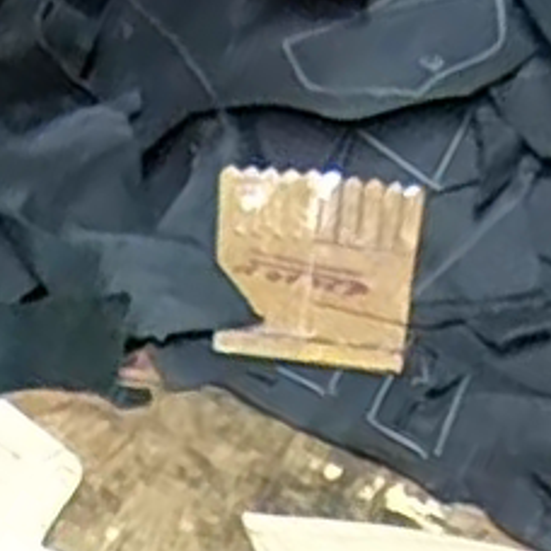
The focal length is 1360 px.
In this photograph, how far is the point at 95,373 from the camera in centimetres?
54.4

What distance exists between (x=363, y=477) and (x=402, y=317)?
0.081 m

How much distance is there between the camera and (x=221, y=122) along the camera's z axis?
61.3 cm

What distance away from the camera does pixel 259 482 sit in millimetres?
519

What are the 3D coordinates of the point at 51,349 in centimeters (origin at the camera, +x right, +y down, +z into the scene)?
(-8.9, 2.9, 54.1)

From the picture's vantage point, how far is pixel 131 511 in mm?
499

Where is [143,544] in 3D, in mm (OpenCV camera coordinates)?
(-47, 98, 489)

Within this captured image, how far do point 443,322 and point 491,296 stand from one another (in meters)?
0.025

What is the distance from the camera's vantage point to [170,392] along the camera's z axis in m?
0.545

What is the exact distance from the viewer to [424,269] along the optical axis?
596 millimetres

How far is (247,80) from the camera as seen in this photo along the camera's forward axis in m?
0.614

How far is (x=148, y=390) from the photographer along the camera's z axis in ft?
1.789

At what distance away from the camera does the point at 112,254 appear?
567mm

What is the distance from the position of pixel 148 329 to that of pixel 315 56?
0.143 m

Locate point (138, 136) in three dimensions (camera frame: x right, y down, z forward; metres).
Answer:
(-0.061, -0.062, 0.614)
